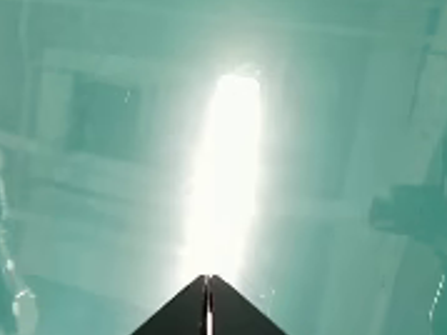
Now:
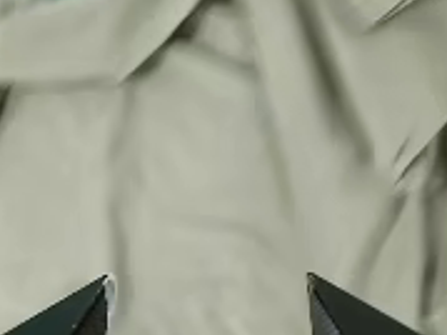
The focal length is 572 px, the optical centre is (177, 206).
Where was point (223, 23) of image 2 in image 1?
out of view
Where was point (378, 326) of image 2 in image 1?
on the gripper
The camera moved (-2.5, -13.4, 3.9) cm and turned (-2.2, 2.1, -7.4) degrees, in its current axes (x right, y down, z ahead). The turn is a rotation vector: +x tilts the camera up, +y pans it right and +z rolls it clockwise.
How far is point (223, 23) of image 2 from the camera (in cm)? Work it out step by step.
Match in image 1: out of view, so can't triangulate
Depth ≈ 40.0 cm
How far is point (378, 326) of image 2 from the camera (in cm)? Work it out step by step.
Match in image 1: it moves with the camera, so can't triangulate
Depth ≈ 12.7 cm
